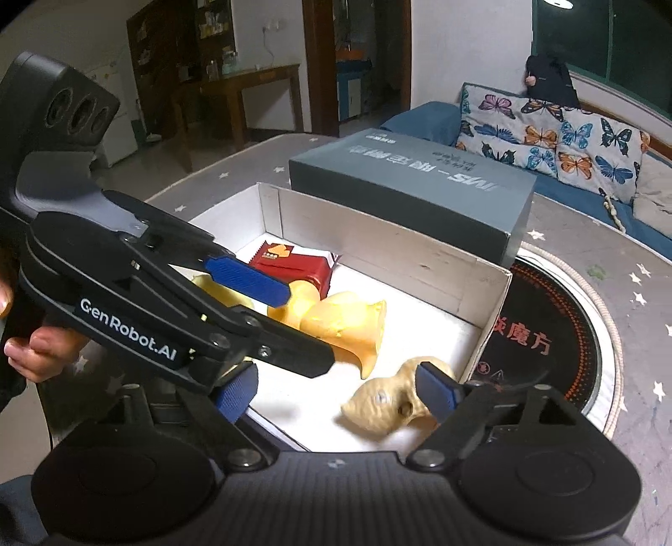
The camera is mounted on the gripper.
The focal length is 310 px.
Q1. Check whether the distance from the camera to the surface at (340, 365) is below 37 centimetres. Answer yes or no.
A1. Yes

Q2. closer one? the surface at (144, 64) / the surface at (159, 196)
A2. The surface at (159, 196)

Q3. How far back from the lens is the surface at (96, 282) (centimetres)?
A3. ~7.0 centimetres

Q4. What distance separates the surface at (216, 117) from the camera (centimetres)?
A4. ~284.5 centimetres

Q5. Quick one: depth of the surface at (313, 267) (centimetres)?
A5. ~27.0 centimetres

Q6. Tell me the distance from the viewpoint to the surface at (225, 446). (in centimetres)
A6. ~5.9 centimetres

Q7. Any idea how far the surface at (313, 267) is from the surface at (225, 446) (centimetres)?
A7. ~21.8 centimetres

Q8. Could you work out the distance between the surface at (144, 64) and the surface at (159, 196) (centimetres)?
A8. ~424.3 centimetres

